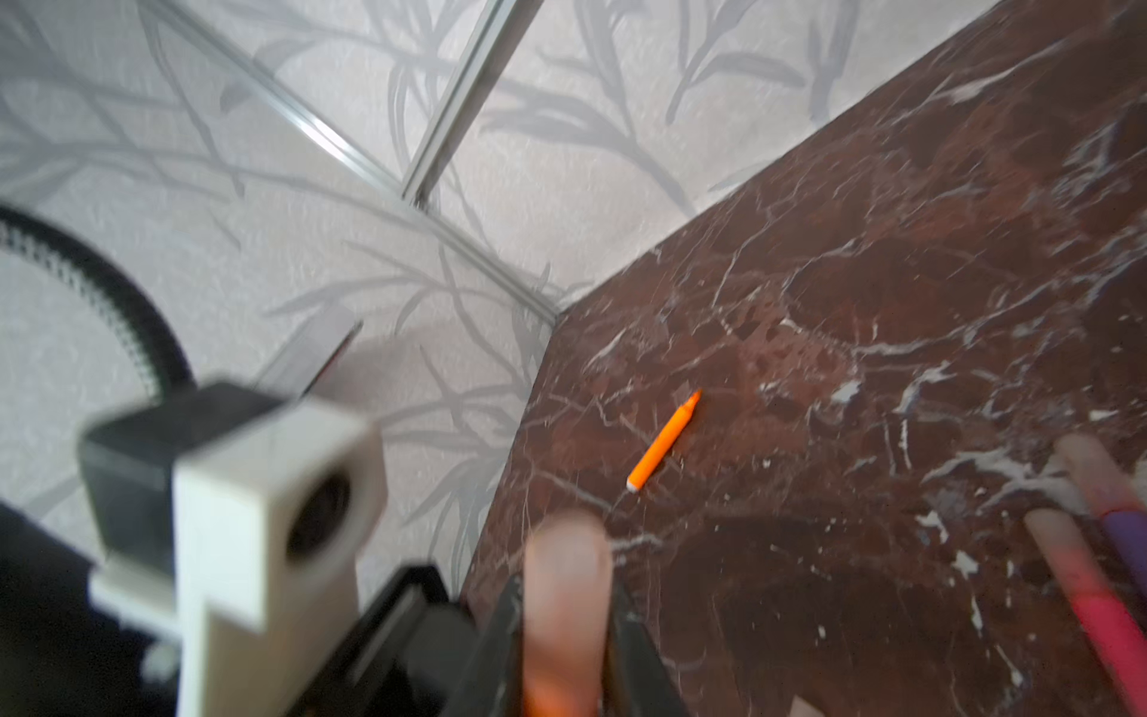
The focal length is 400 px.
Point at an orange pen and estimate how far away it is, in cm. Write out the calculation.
Position in the image: (683, 414)
Edges: (628, 490), (700, 391)
Apparent size = √((700 - 628)² + (490 - 391)²) = 122 px
Physical size ≈ 12.3 cm
Distance = focal length · physical size / apparent size = 400 · 12.3 / 122 = 40.3 cm
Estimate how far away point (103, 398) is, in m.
0.50
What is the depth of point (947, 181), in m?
0.33
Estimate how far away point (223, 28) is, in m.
0.67
